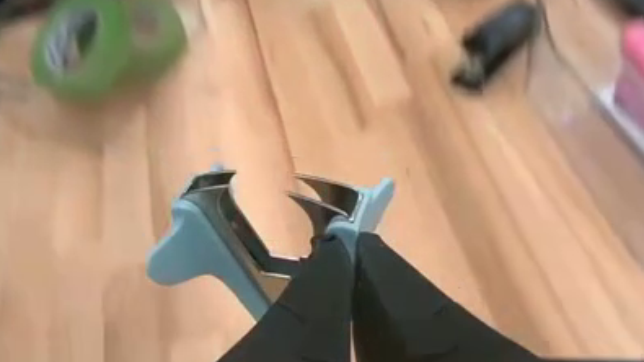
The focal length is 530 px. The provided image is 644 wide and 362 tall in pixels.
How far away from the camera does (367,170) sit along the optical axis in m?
0.488

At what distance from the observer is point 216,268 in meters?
0.137

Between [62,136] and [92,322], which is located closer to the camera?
[92,322]

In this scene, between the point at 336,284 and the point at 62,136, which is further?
the point at 62,136

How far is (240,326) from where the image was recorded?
41.4 centimetres

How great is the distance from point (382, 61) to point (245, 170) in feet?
0.633

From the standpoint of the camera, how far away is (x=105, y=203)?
0.494 meters

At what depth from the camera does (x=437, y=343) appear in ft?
0.210

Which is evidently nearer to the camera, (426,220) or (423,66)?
(426,220)

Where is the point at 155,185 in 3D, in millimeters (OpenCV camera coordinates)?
(-160, 4, 500)

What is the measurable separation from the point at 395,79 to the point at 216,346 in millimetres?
317

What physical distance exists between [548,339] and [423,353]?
0.373 meters

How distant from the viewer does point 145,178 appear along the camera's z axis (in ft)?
1.660

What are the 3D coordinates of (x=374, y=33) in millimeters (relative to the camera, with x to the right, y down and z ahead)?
(58, -166, 594)

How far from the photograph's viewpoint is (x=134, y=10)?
0.616 metres

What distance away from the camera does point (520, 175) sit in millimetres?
471

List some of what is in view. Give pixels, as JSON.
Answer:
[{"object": "pale blue staple remover", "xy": [255, 230]}]

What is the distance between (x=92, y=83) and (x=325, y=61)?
243 millimetres
